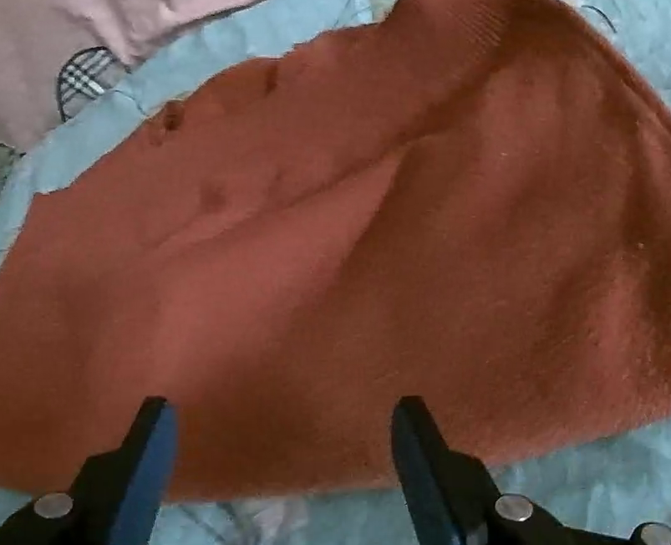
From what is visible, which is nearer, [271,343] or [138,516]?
[138,516]

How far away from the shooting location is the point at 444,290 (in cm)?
17.8

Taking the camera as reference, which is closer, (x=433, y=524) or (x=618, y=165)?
(x=433, y=524)

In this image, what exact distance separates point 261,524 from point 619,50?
10.61 inches

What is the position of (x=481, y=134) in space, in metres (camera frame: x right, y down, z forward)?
(0.063, -0.059, 0.209)

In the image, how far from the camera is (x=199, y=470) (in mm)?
190

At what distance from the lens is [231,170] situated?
0.316 metres

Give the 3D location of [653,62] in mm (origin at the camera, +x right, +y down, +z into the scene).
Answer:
(156, -100, 199)

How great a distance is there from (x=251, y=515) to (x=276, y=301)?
0.089m

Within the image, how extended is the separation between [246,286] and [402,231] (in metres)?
0.074

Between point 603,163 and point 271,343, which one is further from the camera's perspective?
point 271,343

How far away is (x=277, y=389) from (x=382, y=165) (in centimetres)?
11.1

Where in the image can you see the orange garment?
(371,269)

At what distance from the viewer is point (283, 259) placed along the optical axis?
0.227 meters

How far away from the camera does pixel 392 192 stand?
220 millimetres

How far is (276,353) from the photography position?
0.669 ft

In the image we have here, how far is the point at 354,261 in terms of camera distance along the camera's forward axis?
21.0cm

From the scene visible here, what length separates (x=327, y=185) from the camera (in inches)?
10.61
